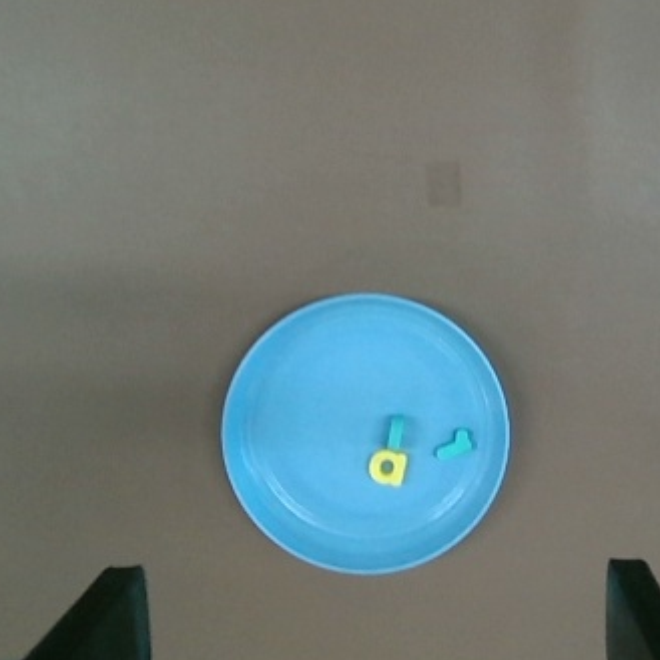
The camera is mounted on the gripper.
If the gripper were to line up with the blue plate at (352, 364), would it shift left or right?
left
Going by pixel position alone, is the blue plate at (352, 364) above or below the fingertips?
above
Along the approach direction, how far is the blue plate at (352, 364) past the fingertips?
38.3 centimetres
